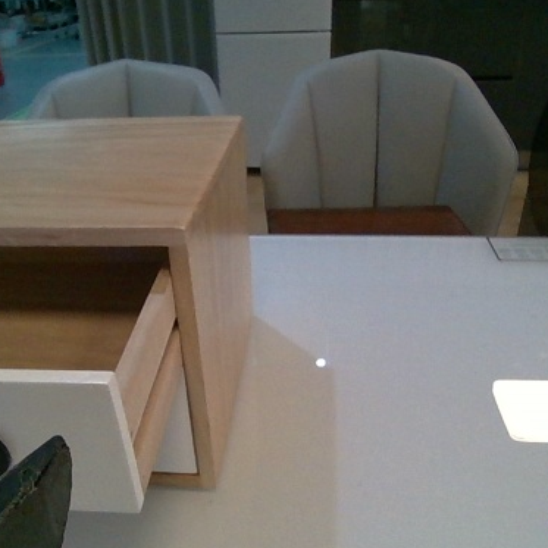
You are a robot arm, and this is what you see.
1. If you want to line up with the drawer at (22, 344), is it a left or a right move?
left
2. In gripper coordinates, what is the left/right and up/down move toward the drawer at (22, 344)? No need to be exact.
17 cm left and 13 cm down
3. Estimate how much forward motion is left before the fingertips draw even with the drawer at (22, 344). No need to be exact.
25 cm
